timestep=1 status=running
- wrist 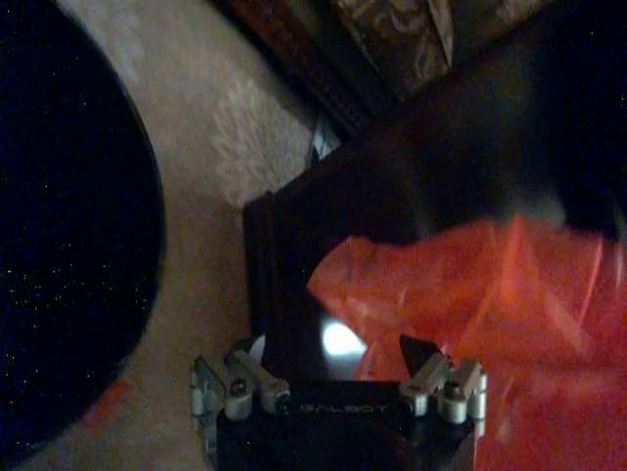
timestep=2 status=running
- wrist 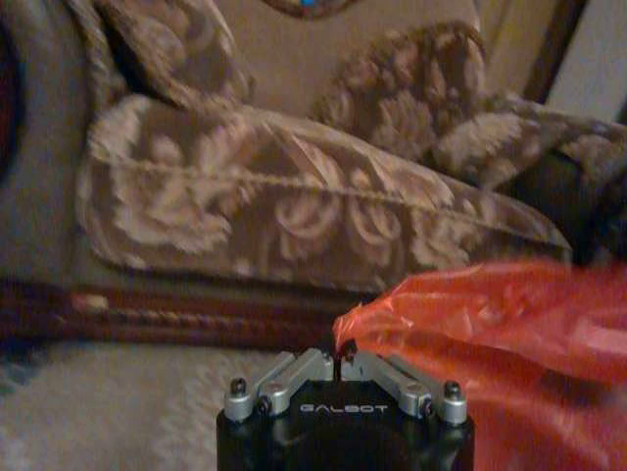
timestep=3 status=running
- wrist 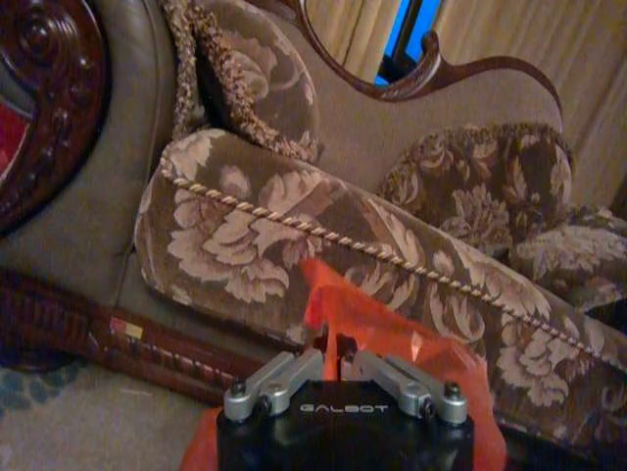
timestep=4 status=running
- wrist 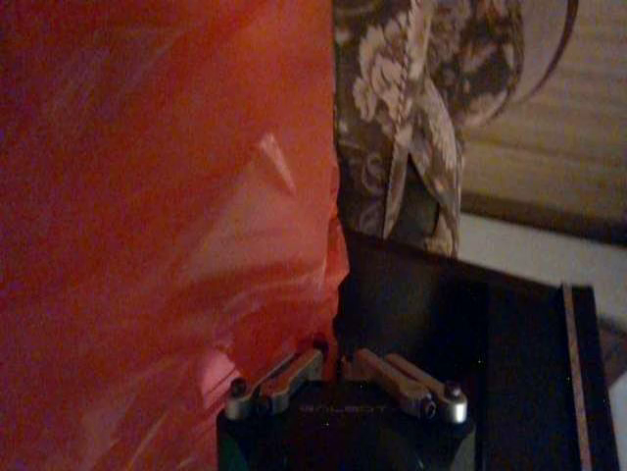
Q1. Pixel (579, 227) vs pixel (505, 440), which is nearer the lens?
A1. pixel (505, 440)

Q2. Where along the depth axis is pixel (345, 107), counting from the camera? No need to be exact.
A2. about 783 mm

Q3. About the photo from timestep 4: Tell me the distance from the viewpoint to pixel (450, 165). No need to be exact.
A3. about 1261 mm

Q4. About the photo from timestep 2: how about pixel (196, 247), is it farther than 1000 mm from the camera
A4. no

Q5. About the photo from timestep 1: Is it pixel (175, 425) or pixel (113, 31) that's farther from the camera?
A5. pixel (113, 31)

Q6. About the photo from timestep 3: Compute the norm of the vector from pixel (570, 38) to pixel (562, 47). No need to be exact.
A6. about 59 mm

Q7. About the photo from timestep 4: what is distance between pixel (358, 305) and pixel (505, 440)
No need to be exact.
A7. about 279 mm

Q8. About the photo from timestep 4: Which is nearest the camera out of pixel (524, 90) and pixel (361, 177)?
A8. pixel (361, 177)

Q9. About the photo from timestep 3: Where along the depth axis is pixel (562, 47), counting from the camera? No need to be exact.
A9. about 2039 mm

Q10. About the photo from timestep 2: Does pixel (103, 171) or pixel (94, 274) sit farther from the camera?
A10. pixel (94, 274)

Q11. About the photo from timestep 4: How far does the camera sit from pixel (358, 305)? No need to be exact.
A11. about 613 mm

